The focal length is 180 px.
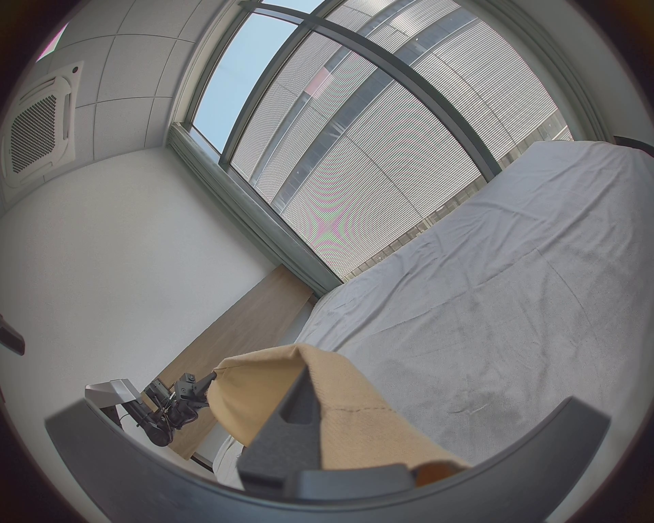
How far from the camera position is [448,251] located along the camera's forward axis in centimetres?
62.6

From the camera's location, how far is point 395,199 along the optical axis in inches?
43.59

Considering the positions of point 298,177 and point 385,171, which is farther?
point 298,177

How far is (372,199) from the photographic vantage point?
1.166 m

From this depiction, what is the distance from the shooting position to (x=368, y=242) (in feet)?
4.324

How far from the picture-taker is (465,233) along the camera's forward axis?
0.605 metres

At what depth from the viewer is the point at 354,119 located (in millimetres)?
965

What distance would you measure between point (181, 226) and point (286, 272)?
39.07 inches

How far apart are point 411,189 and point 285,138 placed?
3.353 ft

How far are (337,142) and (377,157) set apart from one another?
0.299 meters

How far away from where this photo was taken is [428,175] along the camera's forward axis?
957 mm

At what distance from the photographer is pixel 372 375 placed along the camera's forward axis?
0.446 metres

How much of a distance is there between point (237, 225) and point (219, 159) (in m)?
0.734

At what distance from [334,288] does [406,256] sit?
734 mm

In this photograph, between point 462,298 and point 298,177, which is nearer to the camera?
point 462,298

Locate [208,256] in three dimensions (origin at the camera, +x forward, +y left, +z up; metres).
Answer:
(1.228, 0.923, 0.037)

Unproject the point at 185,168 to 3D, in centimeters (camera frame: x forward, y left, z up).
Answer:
(147.7, 156.1, 102.3)

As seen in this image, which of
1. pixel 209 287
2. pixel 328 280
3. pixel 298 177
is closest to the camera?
pixel 209 287

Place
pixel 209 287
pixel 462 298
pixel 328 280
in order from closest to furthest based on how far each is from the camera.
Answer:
pixel 462 298
pixel 209 287
pixel 328 280

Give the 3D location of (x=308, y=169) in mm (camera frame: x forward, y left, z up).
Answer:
(1249, 141, 701)

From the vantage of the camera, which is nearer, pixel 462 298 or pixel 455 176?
pixel 462 298

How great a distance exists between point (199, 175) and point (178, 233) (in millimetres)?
694

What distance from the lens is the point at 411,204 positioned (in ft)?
3.543
